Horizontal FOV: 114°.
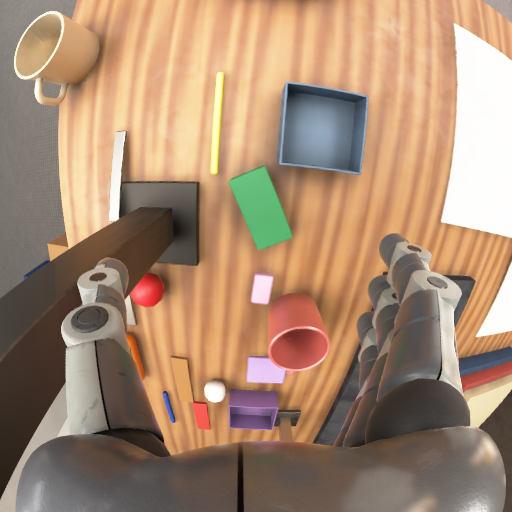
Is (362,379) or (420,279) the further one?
(362,379)

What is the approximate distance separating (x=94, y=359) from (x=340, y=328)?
1.378 ft

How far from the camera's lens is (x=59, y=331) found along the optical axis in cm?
11.6

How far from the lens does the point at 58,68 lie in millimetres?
196

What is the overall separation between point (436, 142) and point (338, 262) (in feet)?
0.82

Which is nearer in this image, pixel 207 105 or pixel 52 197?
pixel 207 105

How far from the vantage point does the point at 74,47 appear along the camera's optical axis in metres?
0.19

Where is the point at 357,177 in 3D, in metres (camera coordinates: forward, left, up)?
(0.325, -0.141, 0.109)

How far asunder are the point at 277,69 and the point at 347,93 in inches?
3.87

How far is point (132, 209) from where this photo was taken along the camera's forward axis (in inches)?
12.99

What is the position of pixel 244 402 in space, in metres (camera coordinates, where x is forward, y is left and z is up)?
(0.459, 0.023, -0.295)

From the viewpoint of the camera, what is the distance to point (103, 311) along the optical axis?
0.308 feet

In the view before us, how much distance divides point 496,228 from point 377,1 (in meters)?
0.45

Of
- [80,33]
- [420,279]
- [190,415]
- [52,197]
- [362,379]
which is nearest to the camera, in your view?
[420,279]

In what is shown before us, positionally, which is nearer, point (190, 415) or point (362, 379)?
point (362, 379)

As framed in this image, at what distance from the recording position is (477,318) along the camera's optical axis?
429 millimetres

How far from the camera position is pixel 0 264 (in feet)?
4.05

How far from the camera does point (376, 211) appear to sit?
343mm

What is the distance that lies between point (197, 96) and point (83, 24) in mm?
263

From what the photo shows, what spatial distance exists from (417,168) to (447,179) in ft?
0.22

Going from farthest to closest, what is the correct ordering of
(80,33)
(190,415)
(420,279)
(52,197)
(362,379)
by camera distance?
(52,197), (190,415), (80,33), (362,379), (420,279)

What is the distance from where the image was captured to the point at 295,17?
0.24 meters

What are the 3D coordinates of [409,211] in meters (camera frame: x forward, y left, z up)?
(0.341, -0.235, 0.068)
